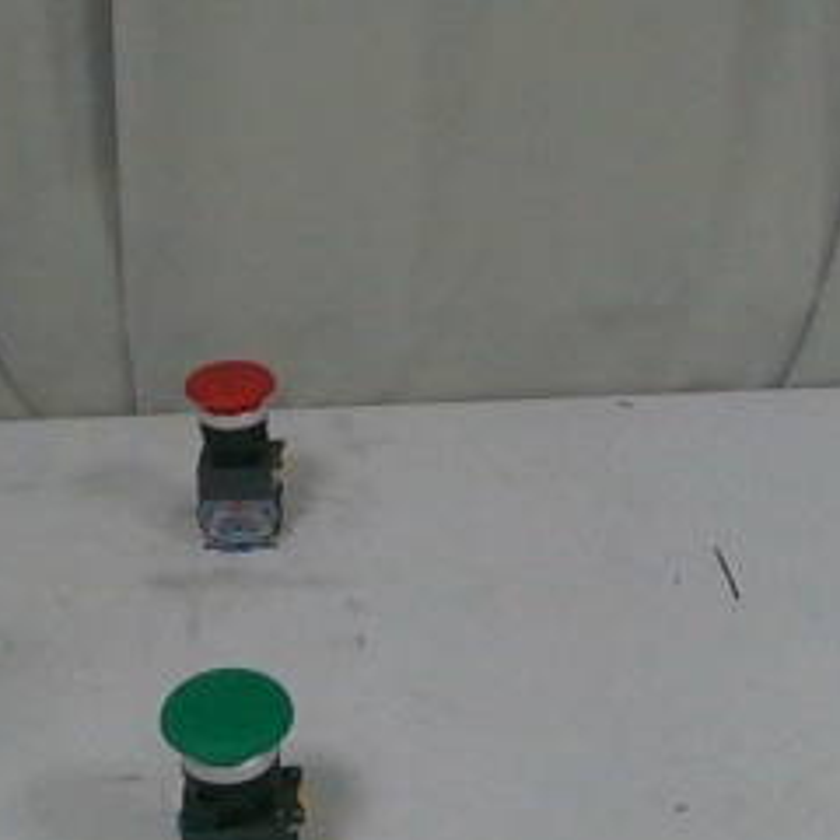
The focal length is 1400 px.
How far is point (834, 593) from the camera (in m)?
0.57
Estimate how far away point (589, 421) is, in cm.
69.4
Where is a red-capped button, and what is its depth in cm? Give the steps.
Position in the image: (225, 386)
Edges: (187, 388), (274, 388)
Size in the image = 274 − 187 = 87 px
Actual size ≈ 3.6 cm
Depth = focal length × actual size ÷ size in the image = 1400 × 3.6 ÷ 87 = 57.9 cm
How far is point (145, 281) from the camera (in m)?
0.66
